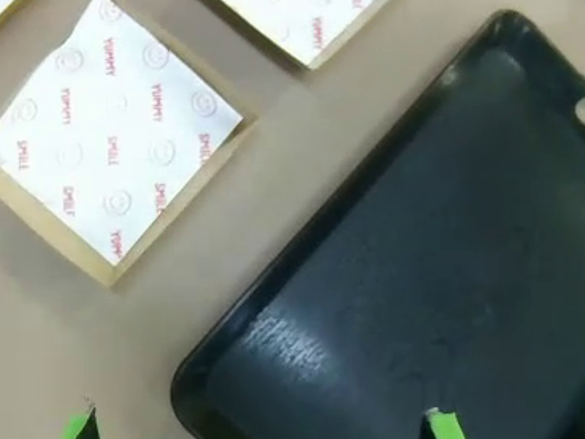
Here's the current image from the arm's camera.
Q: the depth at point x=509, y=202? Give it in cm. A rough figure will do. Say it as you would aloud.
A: Forty-one centimetres.
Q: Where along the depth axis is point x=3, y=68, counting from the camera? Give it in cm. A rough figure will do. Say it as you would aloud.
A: Thirty-six centimetres.
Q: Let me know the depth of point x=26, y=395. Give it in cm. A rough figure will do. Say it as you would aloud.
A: Thirty-four centimetres.
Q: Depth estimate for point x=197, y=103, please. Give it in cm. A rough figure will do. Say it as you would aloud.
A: Thirty-seven centimetres.
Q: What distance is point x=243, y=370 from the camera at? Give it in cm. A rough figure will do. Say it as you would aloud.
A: Thirty-six centimetres.
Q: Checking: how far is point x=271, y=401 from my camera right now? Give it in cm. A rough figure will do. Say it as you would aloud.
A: Thirty-six centimetres.
